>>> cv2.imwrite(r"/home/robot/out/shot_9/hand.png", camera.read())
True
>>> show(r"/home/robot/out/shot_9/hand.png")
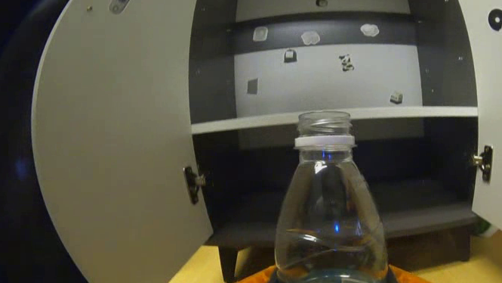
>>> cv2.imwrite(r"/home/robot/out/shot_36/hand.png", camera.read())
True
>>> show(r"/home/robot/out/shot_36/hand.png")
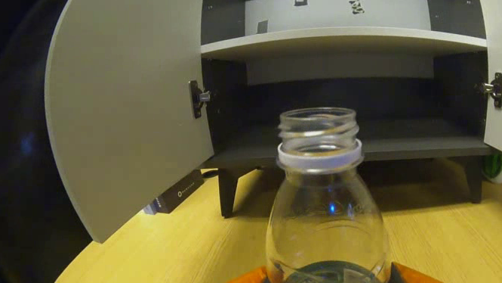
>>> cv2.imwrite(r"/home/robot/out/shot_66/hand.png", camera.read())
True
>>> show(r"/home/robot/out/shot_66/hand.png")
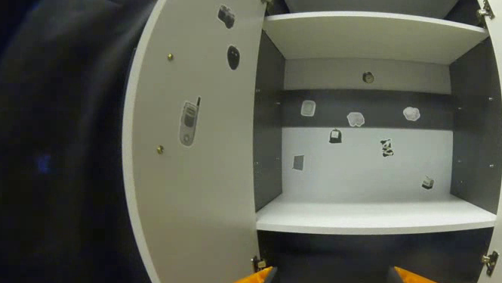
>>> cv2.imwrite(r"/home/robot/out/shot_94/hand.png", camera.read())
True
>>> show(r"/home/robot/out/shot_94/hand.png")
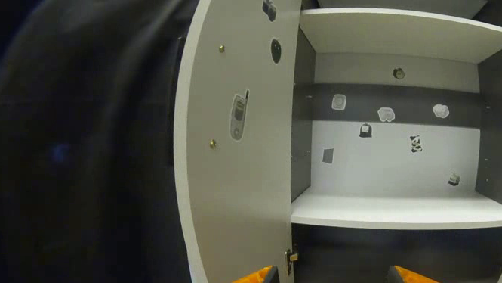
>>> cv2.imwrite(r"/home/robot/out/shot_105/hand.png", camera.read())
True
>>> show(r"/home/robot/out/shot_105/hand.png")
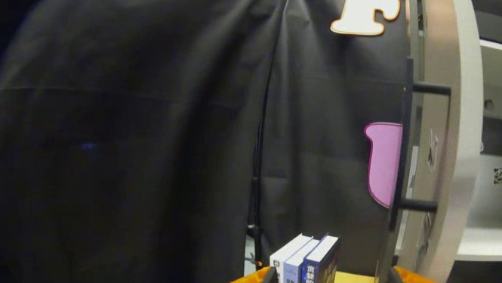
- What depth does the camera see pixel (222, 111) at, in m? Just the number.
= 0.60
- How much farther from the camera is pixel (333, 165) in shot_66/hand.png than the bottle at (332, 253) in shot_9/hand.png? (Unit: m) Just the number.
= 0.53
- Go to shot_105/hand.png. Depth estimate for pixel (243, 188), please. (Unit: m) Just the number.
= 0.67
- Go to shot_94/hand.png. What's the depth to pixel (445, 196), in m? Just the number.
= 0.44
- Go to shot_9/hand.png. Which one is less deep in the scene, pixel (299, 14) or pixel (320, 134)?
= pixel (320, 134)
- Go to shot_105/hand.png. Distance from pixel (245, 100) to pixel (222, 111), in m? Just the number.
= 0.08
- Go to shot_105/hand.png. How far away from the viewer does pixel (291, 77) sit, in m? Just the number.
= 0.69
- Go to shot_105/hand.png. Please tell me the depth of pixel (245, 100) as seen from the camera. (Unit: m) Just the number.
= 0.65
